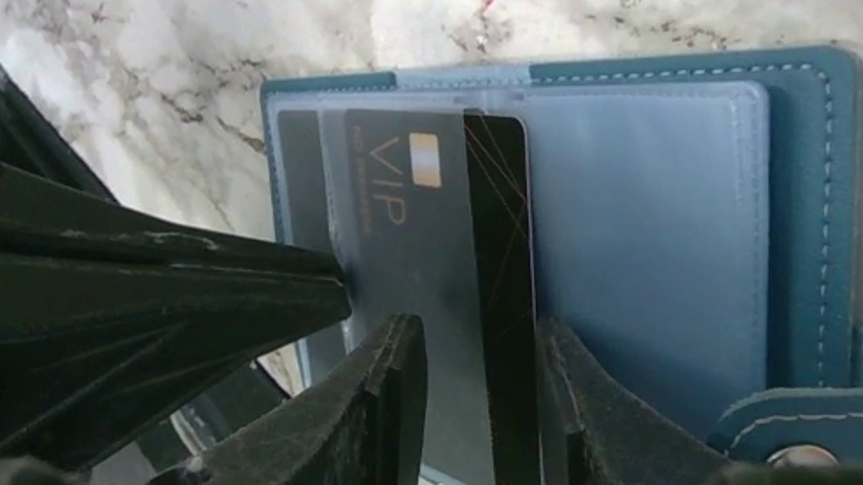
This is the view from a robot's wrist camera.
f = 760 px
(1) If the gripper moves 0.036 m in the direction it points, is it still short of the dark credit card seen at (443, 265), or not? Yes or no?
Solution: no
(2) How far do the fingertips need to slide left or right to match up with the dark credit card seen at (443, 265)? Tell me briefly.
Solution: Best guess: 0.008 m to the left.
